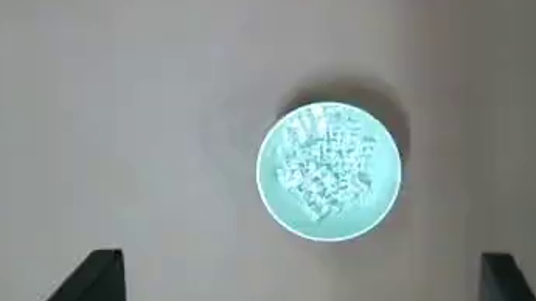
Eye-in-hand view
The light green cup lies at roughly 58.8 centimetres from the camera.
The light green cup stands 4.2 centimetres high.
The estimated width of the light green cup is 13.8 centimetres.
